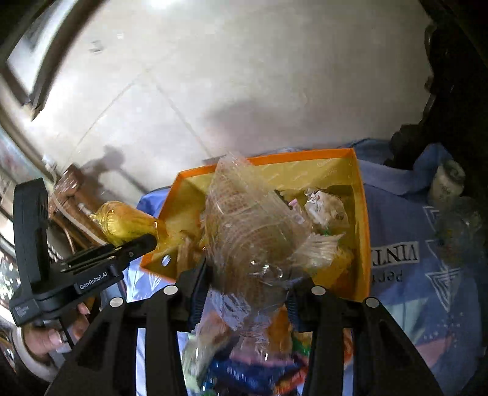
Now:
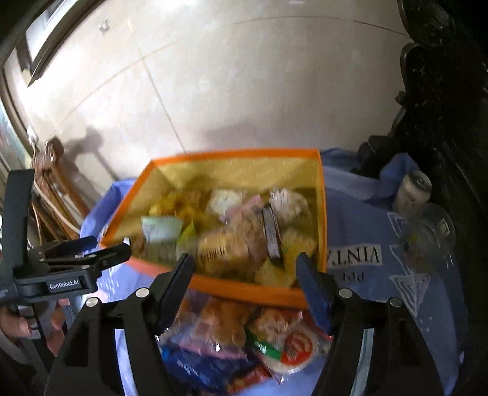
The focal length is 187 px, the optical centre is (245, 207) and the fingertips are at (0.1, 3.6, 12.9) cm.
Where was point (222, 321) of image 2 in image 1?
[270, 332]
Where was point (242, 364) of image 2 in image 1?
[288, 368]
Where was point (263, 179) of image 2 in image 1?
[298, 181]
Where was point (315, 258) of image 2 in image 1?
[354, 260]
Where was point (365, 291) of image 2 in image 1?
[402, 290]
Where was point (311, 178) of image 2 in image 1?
[347, 176]
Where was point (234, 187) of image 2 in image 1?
[269, 191]
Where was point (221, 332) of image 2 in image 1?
[270, 342]
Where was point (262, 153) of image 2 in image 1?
[294, 156]
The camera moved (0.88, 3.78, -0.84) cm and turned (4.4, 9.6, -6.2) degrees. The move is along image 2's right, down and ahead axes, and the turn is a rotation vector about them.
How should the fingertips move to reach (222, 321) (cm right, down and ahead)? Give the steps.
Match in image 1: (270, 332)
Lens distortion: too large to triangulate
Depth by eye ≈ 19.7 cm
Right of the camera ≈ -2.8 cm
Down from the camera ≈ 14.0 cm
Offset = (right, down, depth) - fingertips = (-2.8, 14.0, 19.7) - (0.1, 3.6, 12.9) = (-2.9, 10.4, 6.8) cm
Between the fingers? no
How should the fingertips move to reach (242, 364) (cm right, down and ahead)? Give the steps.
Match in image 1: (288, 368)
Lens distortion: too large to triangulate
Depth by eye ≈ 17.4 cm
Right of the camera ≈ -0.4 cm
Down from the camera ≈ 19.9 cm
Offset = (right, down, depth) - fingertips = (-0.4, 19.9, 17.4) - (0.1, 3.6, 12.9) = (-0.5, 16.3, 4.5) cm
Between the fingers? no
